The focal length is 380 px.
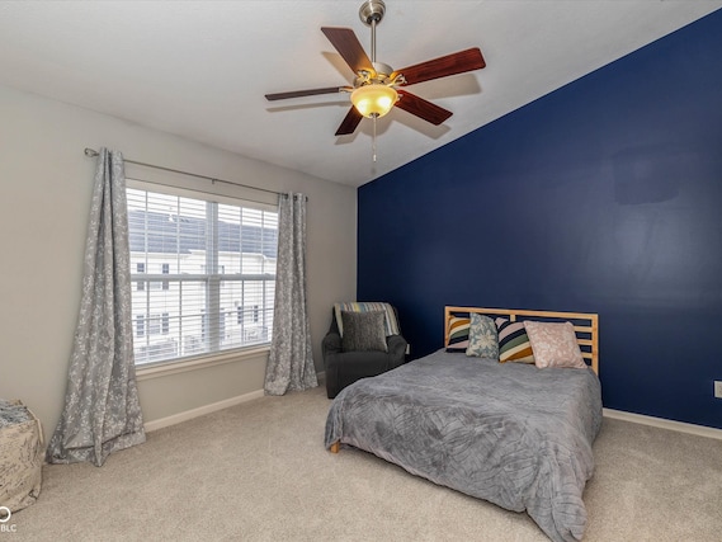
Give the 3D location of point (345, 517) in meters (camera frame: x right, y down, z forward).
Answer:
(-0.08, 1.32, 2.04)

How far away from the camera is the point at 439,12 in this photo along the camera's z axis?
2387 millimetres

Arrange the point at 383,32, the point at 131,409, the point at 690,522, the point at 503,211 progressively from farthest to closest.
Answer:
the point at 503,211, the point at 131,409, the point at 383,32, the point at 690,522

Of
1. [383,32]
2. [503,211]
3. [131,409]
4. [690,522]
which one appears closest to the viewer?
[690,522]

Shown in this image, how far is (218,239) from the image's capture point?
3.72m

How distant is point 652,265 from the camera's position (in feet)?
10.5

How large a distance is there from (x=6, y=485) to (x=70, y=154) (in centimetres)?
215

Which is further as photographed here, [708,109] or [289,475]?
[708,109]

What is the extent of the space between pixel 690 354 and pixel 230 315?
4092 millimetres

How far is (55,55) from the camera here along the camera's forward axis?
230cm

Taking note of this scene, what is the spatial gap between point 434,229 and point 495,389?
233cm

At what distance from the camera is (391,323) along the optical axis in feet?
14.7

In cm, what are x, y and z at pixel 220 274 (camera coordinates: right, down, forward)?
(-138, 4, 373)

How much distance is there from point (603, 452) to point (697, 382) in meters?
1.09

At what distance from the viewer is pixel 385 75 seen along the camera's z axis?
189cm

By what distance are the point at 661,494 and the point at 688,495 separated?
0.14 metres

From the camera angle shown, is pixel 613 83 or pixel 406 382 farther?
pixel 613 83

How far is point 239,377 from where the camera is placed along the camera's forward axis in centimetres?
389

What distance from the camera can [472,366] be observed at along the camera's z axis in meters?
3.31

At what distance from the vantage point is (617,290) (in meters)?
3.38

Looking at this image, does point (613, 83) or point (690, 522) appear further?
point (613, 83)

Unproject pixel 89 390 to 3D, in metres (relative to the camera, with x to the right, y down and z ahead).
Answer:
(-1.96, 0.86, 2.75)

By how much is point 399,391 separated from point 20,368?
2.56m
